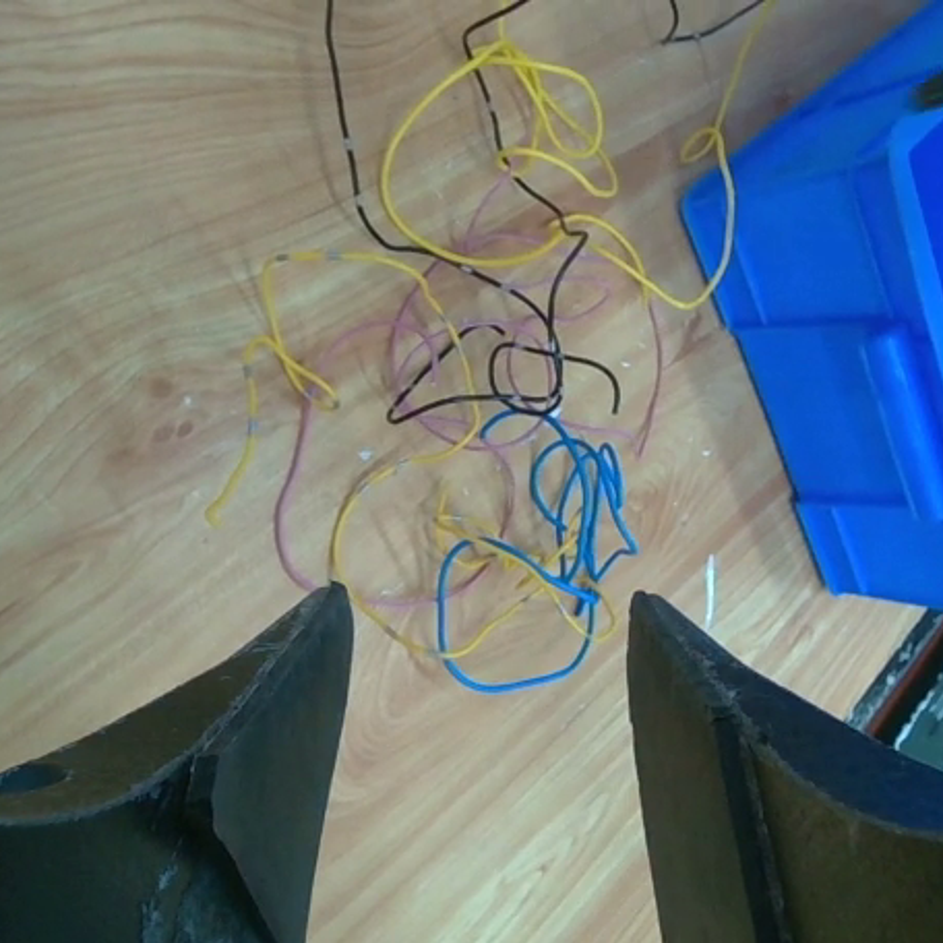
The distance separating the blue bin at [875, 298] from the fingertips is 7.9 inches.
